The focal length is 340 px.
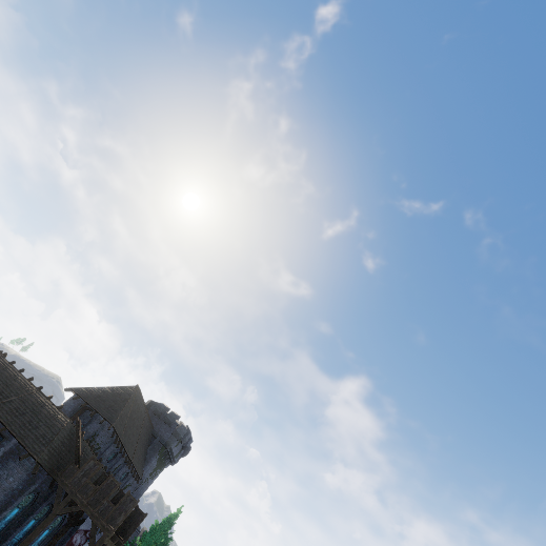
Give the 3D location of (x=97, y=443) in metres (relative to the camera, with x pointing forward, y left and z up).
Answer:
(32.33, 17.81, -17.23)

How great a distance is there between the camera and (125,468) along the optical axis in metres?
38.6

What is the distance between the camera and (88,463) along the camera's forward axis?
78.2ft

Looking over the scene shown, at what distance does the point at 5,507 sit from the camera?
21230 mm

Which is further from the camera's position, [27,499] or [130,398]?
[130,398]

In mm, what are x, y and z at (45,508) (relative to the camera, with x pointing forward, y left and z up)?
(25141, 18151, -18785)

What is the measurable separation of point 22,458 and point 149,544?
82.2ft

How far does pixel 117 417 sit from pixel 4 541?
12.5m

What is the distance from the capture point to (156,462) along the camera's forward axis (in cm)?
4547

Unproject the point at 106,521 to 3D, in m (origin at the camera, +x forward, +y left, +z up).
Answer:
(21.37, 11.18, -16.62)

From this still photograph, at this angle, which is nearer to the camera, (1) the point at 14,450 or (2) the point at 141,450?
(1) the point at 14,450

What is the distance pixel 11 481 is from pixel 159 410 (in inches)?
1114

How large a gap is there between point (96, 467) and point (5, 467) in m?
5.72

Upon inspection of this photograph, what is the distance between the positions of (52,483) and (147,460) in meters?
22.4

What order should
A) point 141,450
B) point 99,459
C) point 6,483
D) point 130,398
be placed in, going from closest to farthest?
1. point 6,483
2. point 99,459
3. point 130,398
4. point 141,450

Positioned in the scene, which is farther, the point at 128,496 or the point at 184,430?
the point at 184,430

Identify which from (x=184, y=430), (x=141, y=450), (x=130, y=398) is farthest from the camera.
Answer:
(x=184, y=430)

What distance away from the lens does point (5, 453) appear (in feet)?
72.0

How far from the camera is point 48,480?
2412 centimetres

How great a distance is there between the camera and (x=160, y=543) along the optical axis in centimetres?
4215

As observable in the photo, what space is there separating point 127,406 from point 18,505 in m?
14.2

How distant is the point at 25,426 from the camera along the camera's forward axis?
77.6 feet

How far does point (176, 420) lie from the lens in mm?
48291
